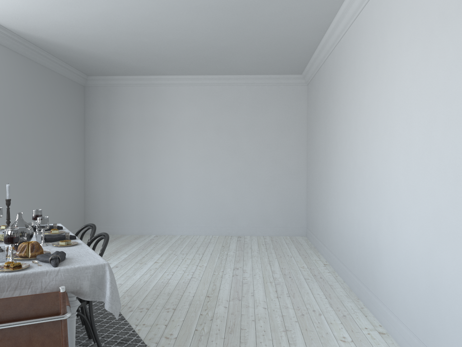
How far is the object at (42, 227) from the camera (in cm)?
297.5
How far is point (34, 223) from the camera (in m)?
3.457
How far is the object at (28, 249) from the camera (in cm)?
261.3
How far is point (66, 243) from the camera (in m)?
3.002
